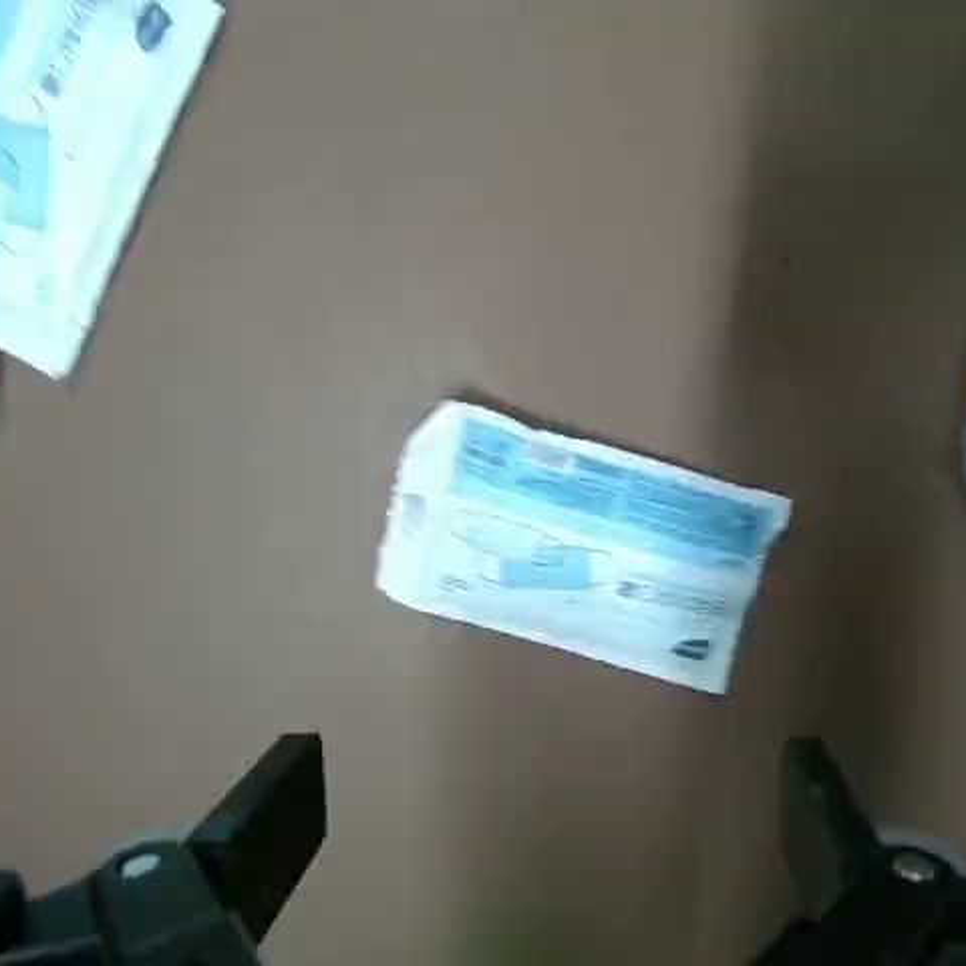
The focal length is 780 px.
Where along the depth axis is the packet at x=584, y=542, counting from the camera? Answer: Somewhere near 50.0 cm.
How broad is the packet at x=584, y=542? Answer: Roughly 14.2 cm.
